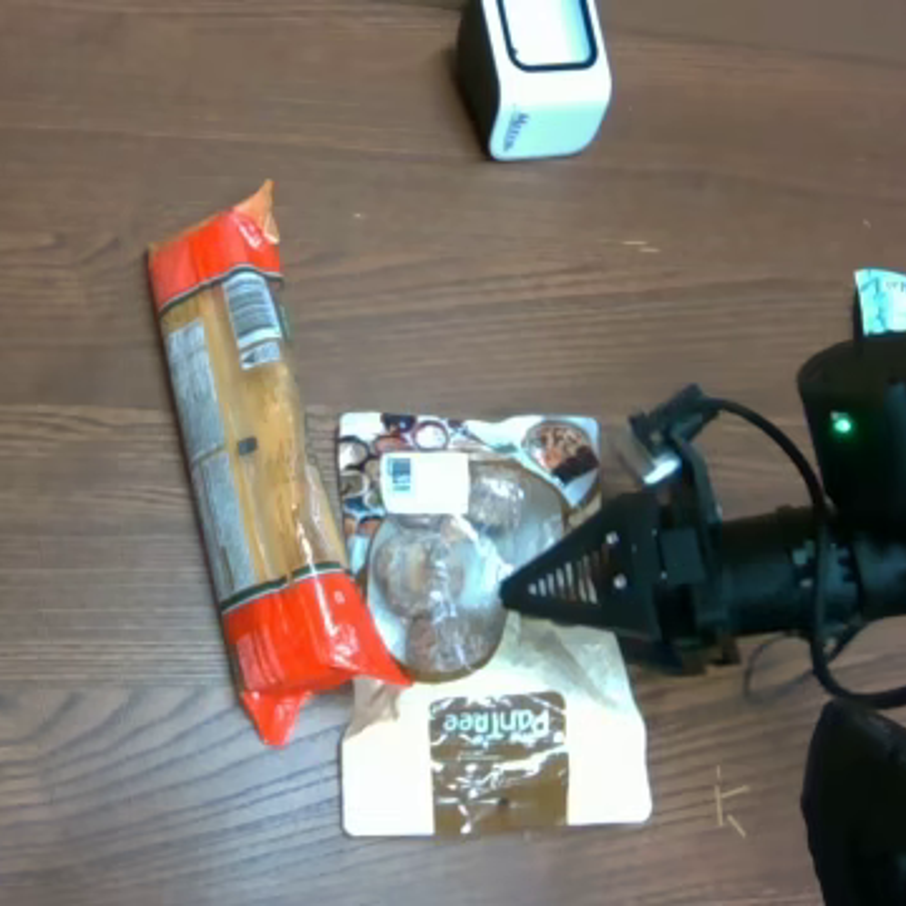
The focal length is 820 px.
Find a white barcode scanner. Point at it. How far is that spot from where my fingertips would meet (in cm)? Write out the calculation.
Where the fingertips would meet: at (354, 743), depth ≈ 9.5 cm
White barcode scanner: at (529, 49), depth ≈ 56.6 cm
Forward = object depth - fingertip depth = 56.6 - 9.5 = 47.1 cm
Right of the fingertips ≈ 11.7 cm
Down from the fingertips ≈ -31.6 cm
Straight-line distance = √(forward² + right² + down²) = √(47.1² + 11.7² + (-31.6)²) = 57.9 cm
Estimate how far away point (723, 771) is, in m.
0.452
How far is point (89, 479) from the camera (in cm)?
45.5
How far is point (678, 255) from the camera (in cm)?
60.5
